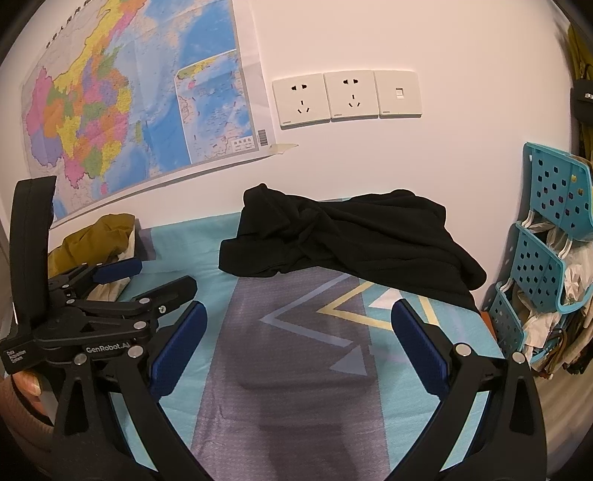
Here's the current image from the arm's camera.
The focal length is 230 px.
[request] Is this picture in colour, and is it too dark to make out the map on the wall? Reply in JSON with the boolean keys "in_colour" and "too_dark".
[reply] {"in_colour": true, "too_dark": false}
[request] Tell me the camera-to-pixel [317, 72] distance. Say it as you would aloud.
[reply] Twelve inches
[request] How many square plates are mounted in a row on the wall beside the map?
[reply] There are three plates in the row.
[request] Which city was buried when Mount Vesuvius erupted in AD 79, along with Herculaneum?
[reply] Pompeii was buried along with Herculaneum in that eruption.
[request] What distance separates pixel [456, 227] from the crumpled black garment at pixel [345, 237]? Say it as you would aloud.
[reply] Thirteen inches
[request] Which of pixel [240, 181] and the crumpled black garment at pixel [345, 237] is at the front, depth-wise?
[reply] The crumpled black garment at pixel [345, 237]
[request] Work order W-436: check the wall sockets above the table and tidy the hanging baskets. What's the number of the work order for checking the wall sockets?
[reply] The work order number is W-436.
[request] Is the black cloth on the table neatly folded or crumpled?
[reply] Crumpled in a heap
